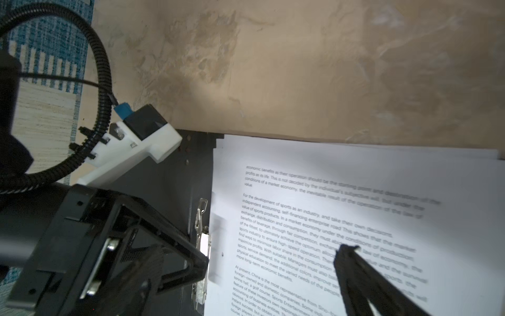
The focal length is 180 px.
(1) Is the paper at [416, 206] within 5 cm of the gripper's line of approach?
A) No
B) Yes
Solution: A
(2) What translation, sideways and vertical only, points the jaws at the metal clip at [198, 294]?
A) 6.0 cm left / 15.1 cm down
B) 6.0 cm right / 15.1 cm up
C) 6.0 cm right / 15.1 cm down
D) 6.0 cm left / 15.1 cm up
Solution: A
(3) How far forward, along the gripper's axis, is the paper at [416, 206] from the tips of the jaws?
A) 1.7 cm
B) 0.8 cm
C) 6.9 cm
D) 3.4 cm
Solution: D
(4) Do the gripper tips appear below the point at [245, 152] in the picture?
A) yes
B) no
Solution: A
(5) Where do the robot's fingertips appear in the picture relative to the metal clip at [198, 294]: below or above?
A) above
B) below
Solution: A
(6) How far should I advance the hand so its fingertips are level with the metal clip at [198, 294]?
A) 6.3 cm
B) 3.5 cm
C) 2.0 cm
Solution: A
